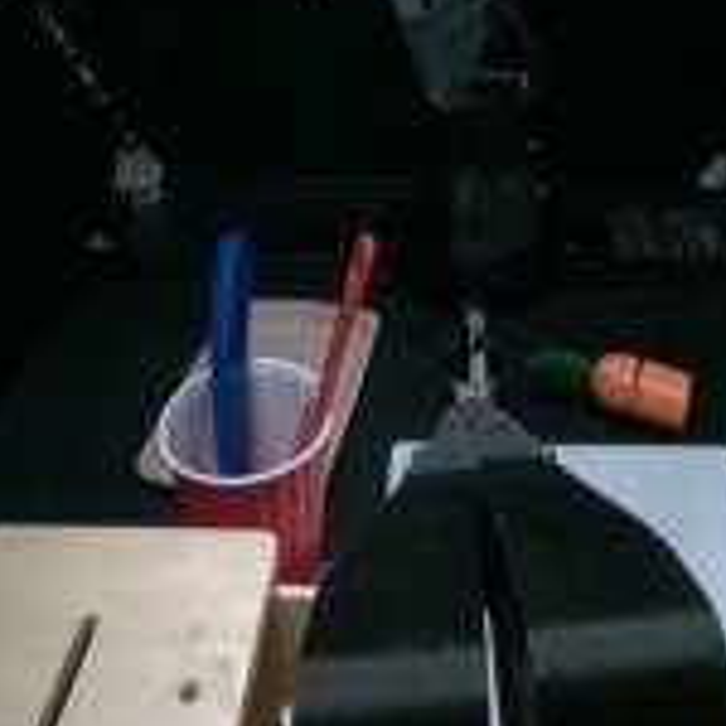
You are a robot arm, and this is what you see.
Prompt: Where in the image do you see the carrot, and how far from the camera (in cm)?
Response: (607, 389), 52.0 centimetres

